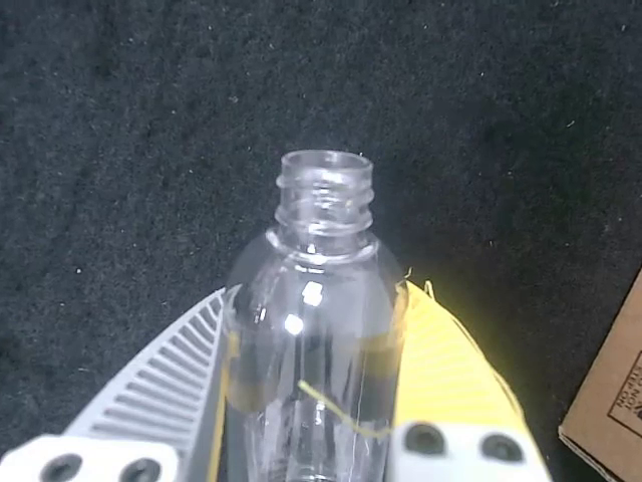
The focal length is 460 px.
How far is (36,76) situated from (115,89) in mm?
24

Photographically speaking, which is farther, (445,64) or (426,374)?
(445,64)

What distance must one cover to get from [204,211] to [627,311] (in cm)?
14.0

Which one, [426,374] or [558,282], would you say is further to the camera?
[558,282]

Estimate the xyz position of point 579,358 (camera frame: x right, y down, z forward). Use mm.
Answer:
(90, 41, 152)

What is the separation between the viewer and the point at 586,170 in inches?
5.90

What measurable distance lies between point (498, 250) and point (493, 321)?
2.3 centimetres

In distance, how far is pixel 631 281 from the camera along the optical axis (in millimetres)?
152

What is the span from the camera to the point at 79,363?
0.144 metres

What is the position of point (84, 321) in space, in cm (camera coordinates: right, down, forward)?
(-7.0, 2.7, 14.3)

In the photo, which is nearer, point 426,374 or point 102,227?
point 426,374

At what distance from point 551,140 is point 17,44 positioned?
0.170 metres

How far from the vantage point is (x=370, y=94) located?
14.5cm

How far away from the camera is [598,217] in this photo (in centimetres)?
15.1

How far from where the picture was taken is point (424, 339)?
0.107 metres

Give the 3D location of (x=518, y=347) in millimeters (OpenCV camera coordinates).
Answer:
(69, 37, 151)

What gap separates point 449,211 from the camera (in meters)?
0.148

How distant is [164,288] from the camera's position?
5.67 inches

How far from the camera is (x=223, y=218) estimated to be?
144 millimetres

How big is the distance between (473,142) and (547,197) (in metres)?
0.030

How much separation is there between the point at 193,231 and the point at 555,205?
4.63 inches
